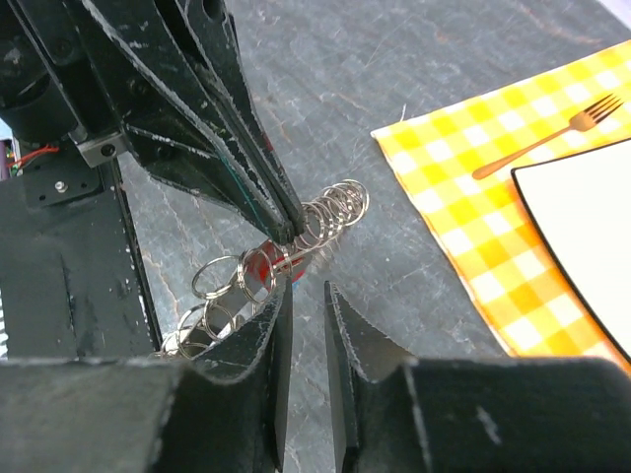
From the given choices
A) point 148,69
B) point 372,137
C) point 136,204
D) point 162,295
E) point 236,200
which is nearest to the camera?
point 148,69

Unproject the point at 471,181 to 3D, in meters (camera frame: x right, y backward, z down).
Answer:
(0.168, -0.408, -0.059)

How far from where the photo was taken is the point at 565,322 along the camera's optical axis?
34.4cm

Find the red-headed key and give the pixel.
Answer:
[257,268]

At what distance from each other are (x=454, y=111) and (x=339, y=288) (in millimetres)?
256

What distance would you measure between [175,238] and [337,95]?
0.254 meters

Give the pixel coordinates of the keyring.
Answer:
(334, 210)

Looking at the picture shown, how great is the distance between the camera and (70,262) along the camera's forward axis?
35.8cm

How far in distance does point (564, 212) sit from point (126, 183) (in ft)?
1.468

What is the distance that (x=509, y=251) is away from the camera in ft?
1.224

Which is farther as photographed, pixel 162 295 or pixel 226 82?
pixel 162 295

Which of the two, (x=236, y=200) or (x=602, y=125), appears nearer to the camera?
(x=236, y=200)

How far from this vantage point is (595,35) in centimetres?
52.7

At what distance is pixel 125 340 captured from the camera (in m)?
0.331

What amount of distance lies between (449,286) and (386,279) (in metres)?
0.059

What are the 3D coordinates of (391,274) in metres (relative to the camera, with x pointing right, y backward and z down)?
(0.074, -0.366, 0.035)

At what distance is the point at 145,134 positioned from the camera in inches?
5.93

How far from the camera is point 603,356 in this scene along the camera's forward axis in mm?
333

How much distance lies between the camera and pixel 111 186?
396 millimetres
